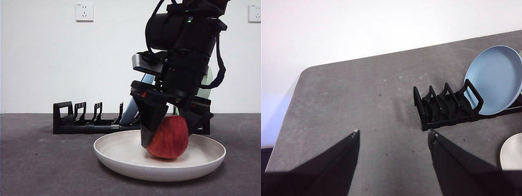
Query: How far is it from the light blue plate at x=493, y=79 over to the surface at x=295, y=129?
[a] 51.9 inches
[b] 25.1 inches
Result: [b] 25.1 inches
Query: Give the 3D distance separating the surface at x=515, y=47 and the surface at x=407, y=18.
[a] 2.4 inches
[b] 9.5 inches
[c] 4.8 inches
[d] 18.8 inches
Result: [d] 18.8 inches
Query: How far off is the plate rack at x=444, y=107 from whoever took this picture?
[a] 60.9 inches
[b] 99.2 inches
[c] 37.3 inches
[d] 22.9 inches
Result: [d] 22.9 inches
